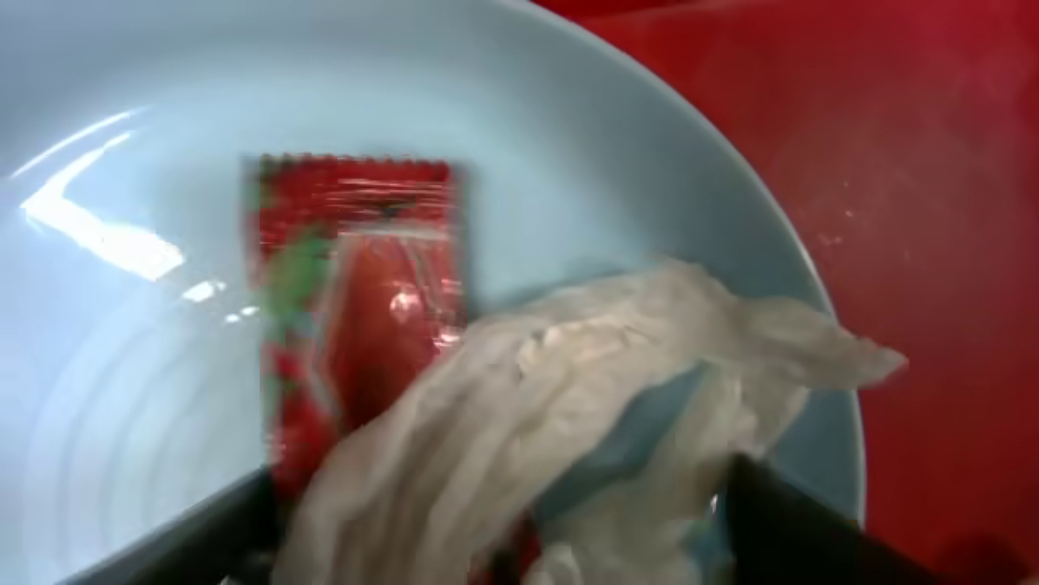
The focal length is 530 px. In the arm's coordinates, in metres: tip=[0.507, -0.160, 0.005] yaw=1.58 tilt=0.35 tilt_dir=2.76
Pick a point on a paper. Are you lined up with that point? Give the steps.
Paper: at (439, 463)
Where the gripper would land: (514, 480)
Offset right in the picture ≈ -0.014 m
Offset up in the picture ≈ 0.008 m
Picture right, in the arm's axes = (cos(yaw), sin(yaw)) = (cos(1.58), sin(1.58)) = (-0.009, 1.000)
Picture up, in the arm's axes = (-sin(yaw), cos(yaw)) = (-1.000, -0.009)
Move = offset right × picture right + offset up × picture up = -0.014 × (-0.009, 1.000) + 0.008 × (-1.000, -0.009) = (-0.008, -0.014) m
Goal = tip + move = (0.507, -0.160) + (-0.008, -0.014) = (0.499, -0.174) m
Length of the move = √((-0.008)² + (-0.014)²) = 0.016 m
Lined up (within 0.02 m)? 0.016 < 0.02, so yes
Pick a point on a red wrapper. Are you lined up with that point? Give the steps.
Red wrapper: at (351, 293)
Where the gripper would land: (514, 480)
Offset right in the picture ≈ -0.028 m
Offset up in the picture ≈ 0.034 m
Picture right, in the arm's axes = (cos(yaw), sin(yaw)) = (cos(1.58), sin(1.58)) = (-0.009, 1.000)
Picture up, in the arm's axes = (-sin(yaw), cos(yaw)) = (-1.000, -0.009)
Move = offset right × picture right + offset up × picture up = -0.028 × (-0.009, 1.000) + 0.034 × (-1.000, -0.009) = (-0.034, -0.028) m
Goal = tip + move = (0.507, -0.160) + (-0.034, -0.028) = (0.473, -0.188) m
Length of the move = √((-0.034)² + (-0.028)²) = 0.044 m
Lined up (within 0.02 m)? 0.044 ≥ 0.02, so no
